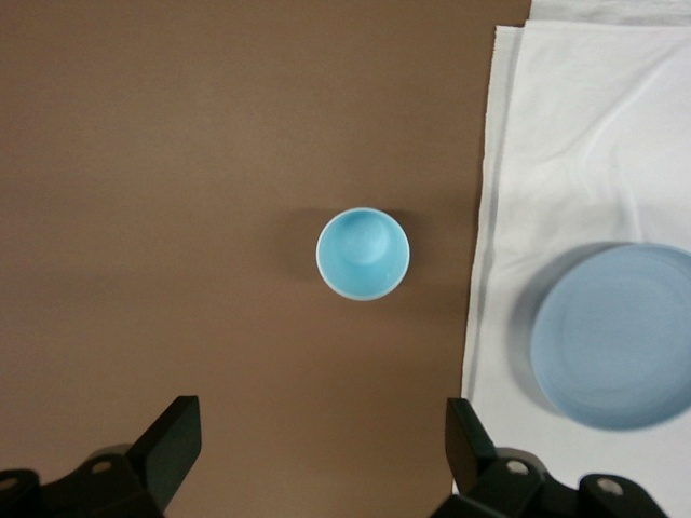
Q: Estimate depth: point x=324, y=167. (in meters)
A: About 0.410 meters.
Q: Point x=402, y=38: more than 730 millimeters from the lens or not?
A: no
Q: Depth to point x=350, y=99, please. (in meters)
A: That's 0.396 meters.
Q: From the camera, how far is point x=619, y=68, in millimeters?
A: It's roughly 380 millimeters from the lens.
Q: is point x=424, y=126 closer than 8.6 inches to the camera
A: no
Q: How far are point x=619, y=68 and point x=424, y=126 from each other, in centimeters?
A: The distance is about 18.3 centimeters.
